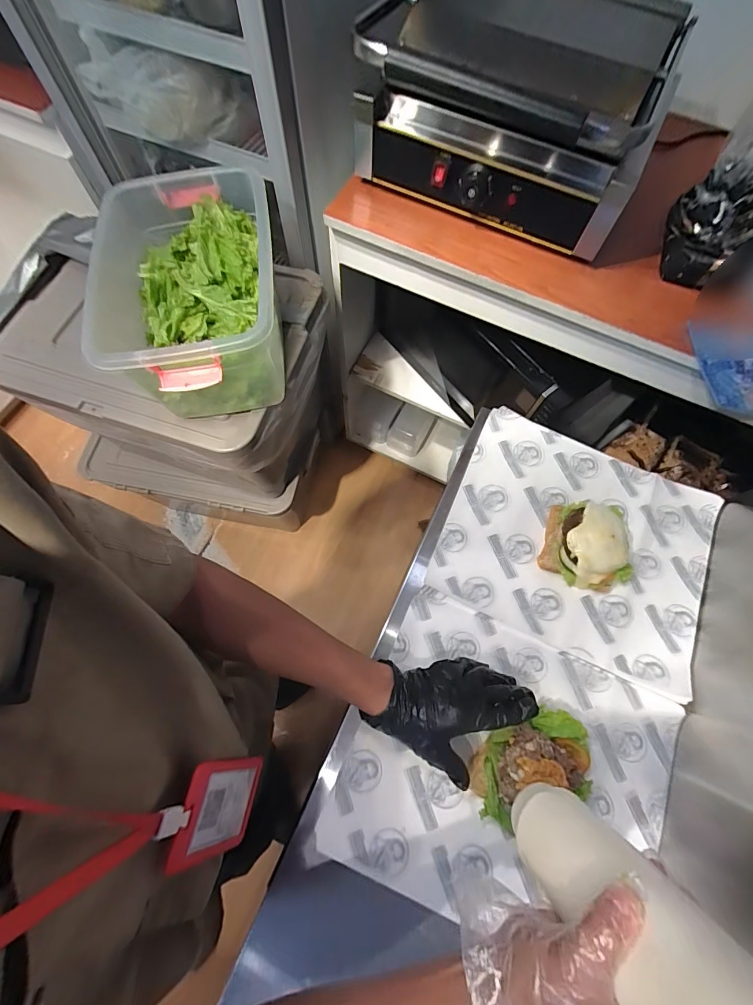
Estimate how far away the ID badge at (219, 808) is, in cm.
33.5
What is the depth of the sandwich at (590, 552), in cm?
53.3
